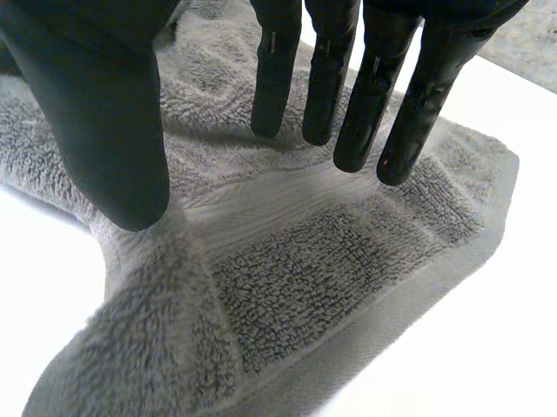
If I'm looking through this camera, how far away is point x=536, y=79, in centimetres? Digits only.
59.5

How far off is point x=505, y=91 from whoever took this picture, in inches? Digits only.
19.8

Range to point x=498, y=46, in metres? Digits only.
0.614

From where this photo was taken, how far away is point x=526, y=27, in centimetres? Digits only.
57.9

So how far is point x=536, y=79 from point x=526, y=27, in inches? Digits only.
3.5

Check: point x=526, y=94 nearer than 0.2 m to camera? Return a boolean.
False

